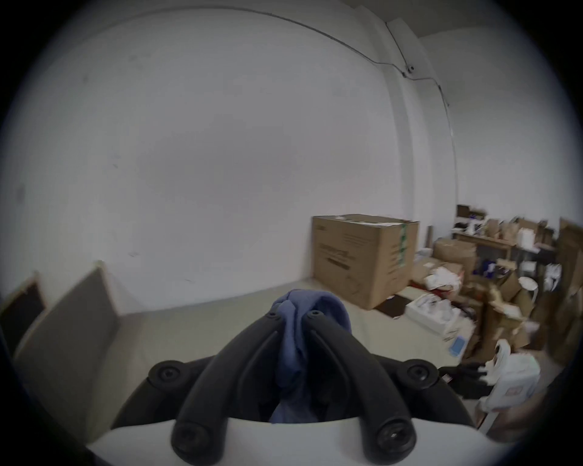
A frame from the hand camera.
Question: Given the surface at column 282, row 278 and the surface at column 216, row 214, return the one farther from the camera. Use a full sentence.
Answer: As for the surface at column 282, row 278 and the surface at column 216, row 214, the farther away is the surface at column 282, row 278.

Question: Estimate the distance between the camera and the surface at column 230, row 303. Use a full sentence.
Answer: The distance from the camera to the surface at column 230, row 303 comes out to 103cm.

Question: What is the distance between the camera and the surface at column 228, row 92? Use a full sentence.
Answer: As far as I can tell, the surface at column 228, row 92 is 86cm from the camera.

Question: quick q: the surface at column 221, row 320 under 40cm from the cam?
Answer: nope

Question: The surface at column 216, row 214 to the surface at column 228, row 92, how far? Use a full sentence.
Answer: The distance of the surface at column 216, row 214 from the surface at column 228, row 92 is about 84cm.

Question: If you measured straight from the surface at column 221, row 320 to the surface at column 282, row 278 with a ruler, what would you get? Use a full sentence.
Answer: A straight line from the surface at column 221, row 320 to the surface at column 282, row 278 would be 55cm long.

